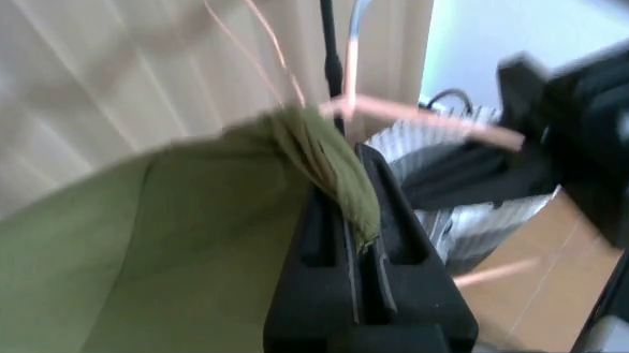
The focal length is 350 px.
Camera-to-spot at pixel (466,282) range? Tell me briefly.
Roughly 1141 millimeters from the viewpoint.

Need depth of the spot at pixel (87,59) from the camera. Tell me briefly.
592 millimeters from the camera.

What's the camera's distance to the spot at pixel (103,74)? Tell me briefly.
Maybe 619 millimeters.

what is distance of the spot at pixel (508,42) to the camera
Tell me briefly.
Roughly 1173 millimeters from the viewpoint.

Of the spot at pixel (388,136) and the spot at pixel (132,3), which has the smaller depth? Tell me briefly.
The spot at pixel (132,3) is nearer the lens.

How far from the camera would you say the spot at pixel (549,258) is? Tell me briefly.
Roughly 1161 millimeters from the viewpoint.

